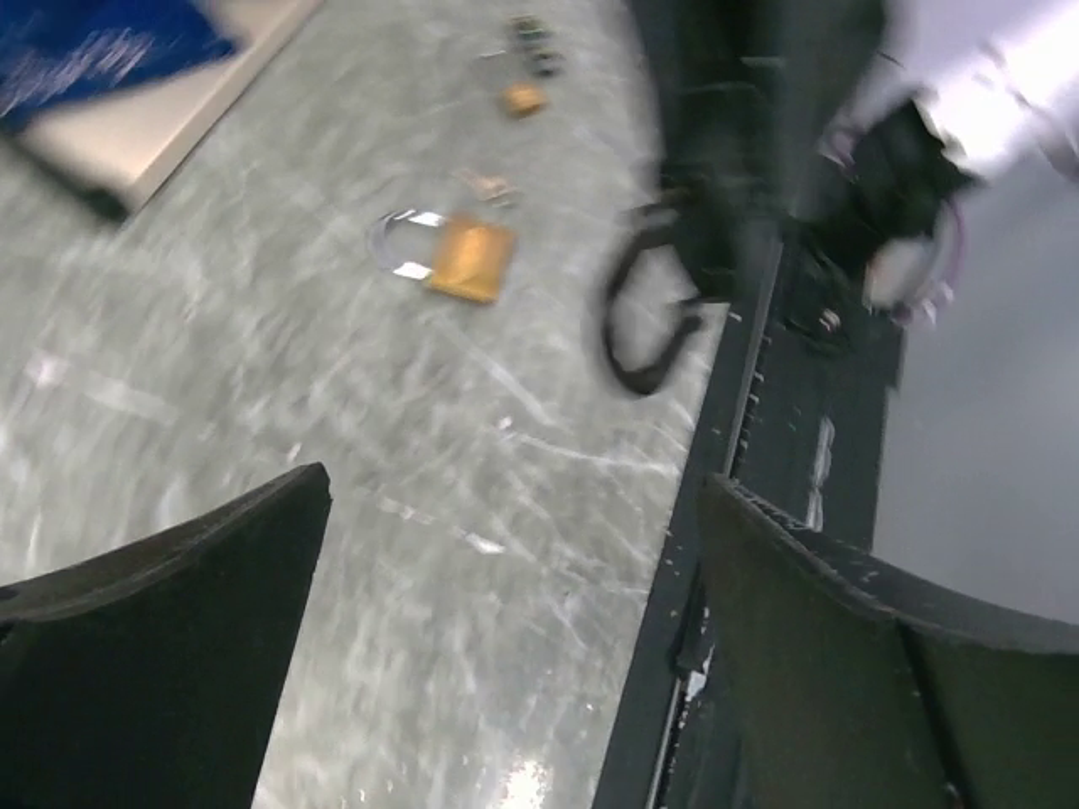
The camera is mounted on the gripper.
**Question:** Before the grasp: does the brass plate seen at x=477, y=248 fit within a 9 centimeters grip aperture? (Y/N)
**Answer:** Y

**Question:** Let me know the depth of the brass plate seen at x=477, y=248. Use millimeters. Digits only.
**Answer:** 496

